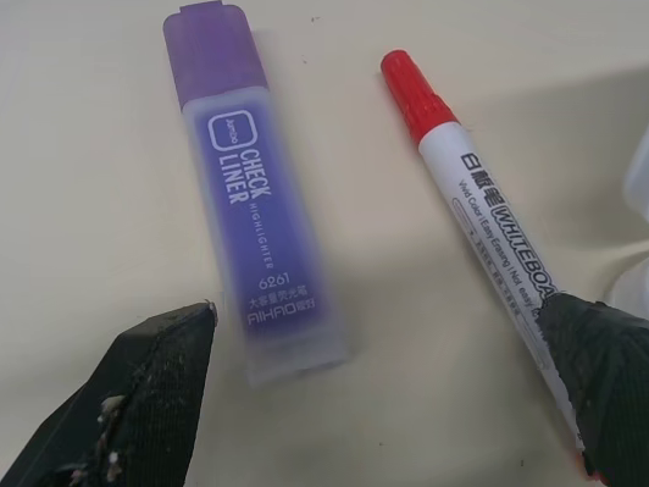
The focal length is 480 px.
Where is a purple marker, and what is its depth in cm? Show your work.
Pixel: (259, 220)
Endpoints: (205, 199), (293, 177)
Span in the image = sqrt((293 - 205)^2 + (199 - 177)^2) = 91 px
Physical span: about 2.3 cm
Distance = focal length * physical span / span in the image = 480 * 2.3 / 91 = 12.1 cm
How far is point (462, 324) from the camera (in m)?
0.125
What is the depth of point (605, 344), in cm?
7.7
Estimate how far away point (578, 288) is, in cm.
12.8
